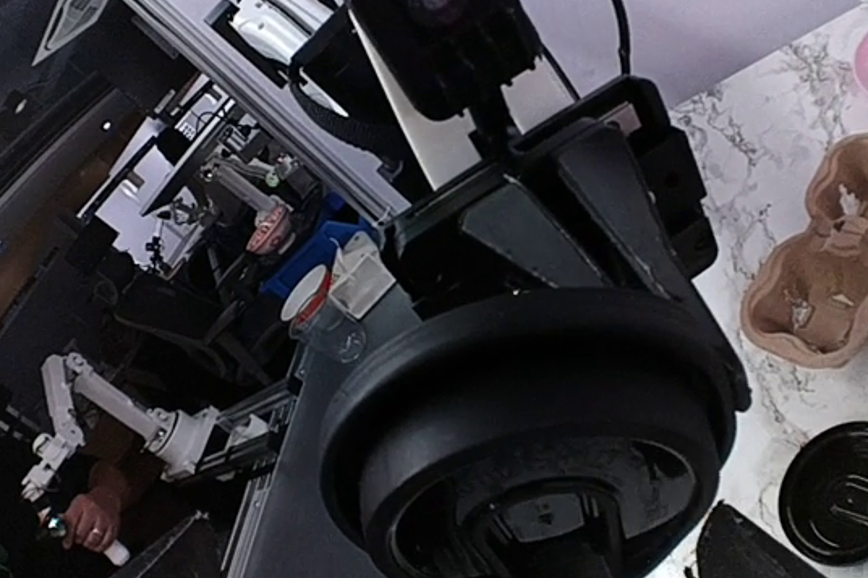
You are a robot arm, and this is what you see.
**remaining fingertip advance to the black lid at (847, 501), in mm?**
About 109mm, forward only.

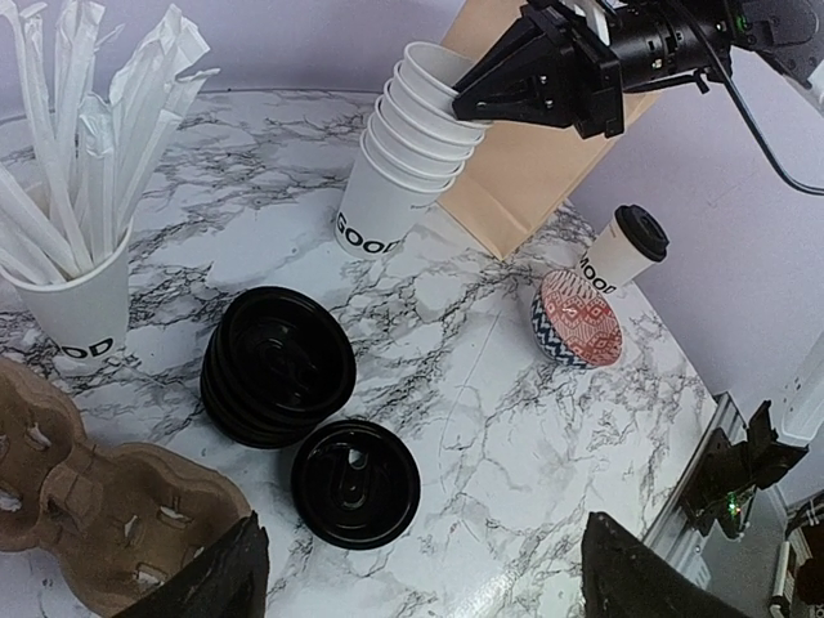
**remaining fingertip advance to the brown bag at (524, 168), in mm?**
About 401mm, forward only.

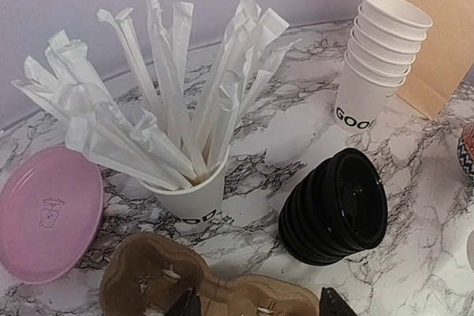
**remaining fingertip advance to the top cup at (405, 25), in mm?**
About 199mm, forward only.

